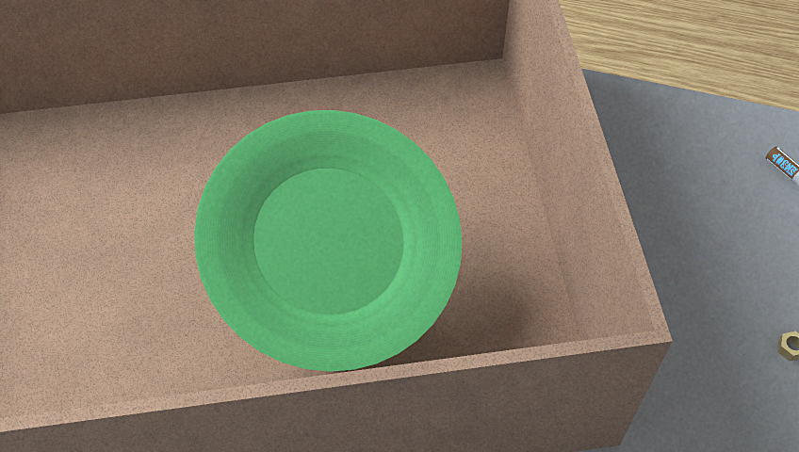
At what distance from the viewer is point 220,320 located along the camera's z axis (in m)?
0.780

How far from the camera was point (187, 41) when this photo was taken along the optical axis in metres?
0.859

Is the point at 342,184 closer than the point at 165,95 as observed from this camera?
Yes

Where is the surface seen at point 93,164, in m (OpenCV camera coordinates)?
(-0.271, -0.055, 0.867)

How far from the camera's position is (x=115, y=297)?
0.792 metres

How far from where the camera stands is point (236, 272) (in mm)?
685

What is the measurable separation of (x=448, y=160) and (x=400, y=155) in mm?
150

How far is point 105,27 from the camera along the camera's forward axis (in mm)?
831

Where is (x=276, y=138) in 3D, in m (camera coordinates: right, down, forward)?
(-0.089, -0.063, 0.711)

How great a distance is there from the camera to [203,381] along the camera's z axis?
2.462ft

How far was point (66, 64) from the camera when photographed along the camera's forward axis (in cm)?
86.0

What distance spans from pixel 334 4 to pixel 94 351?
35.3 centimetres

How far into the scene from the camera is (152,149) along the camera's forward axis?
87.6 centimetres

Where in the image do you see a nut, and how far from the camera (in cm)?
(786, 348), 75.6 cm

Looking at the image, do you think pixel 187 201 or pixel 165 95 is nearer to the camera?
pixel 187 201

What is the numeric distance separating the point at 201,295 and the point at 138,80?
226mm

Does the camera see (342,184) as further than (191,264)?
No

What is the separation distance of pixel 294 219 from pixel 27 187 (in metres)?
0.289
